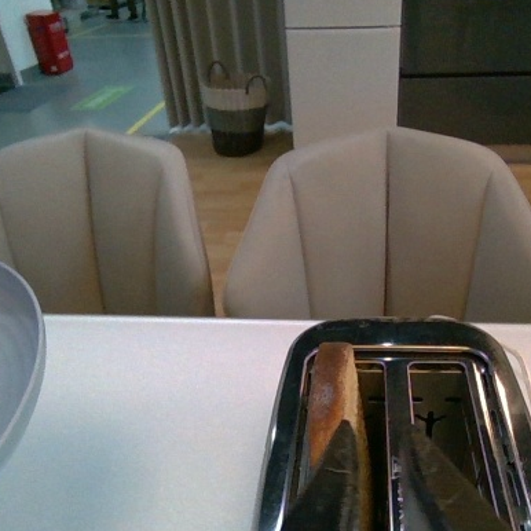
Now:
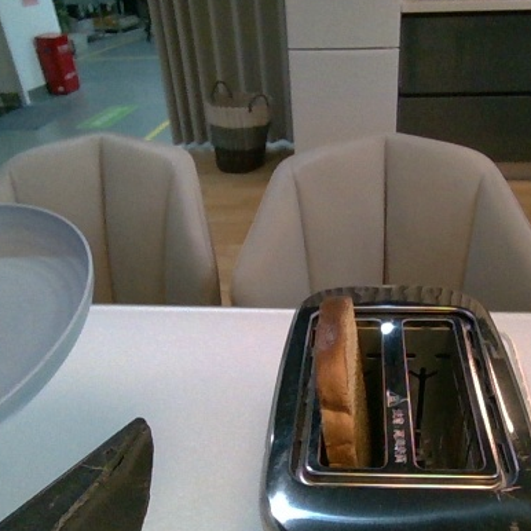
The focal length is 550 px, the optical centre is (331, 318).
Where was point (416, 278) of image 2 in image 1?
[420, 283]
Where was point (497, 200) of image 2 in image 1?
[506, 200]
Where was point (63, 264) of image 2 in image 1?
[16, 324]
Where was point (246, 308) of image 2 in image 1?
[240, 319]
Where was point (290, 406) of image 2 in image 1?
[282, 477]
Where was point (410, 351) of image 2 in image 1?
[417, 395]
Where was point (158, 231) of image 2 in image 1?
[148, 233]
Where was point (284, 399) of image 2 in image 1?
[275, 468]
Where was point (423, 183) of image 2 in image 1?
[427, 182]
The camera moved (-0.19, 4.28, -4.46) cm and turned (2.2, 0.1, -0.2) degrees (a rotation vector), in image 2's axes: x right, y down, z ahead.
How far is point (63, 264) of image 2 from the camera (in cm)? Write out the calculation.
In image 1: (16, 324)
Lens distortion: small
Corrected for the turn = (16, 324) rotated by (-2.2, -0.1, 0.2) degrees = (14, 344)
Disparity in y = 344 − 264 = 80 px
Pixels from centre = 344 − 318 = 26 px
Depth = (focal length × move down − pixels from centre × move ahead) / disparity = (550 × 4.28 − 26 × (-4.46)) / 80 = (2354 − (-115.96)) / 80 = 2469.96 / 80 = 30.9 cm
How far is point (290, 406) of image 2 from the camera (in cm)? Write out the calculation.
In image 1: (282, 477)
Lens distortion: small
Corrected for the turn = (282, 477) rotated by (-2.2, -0.1, 0.2) degrees = (280, 500)
Disparity in y = 500 − 406 = 94 px
Pixels from centre = 500 − 318 = 182 px
Depth = (focal length × move down − pixels from centre × move ahead) / disparity = (550 × 4.28 − 182 × (-4.46)) / 94 = (2354 − (-811.72)) / 94 = 3165.72 / 94 = 33.7 cm
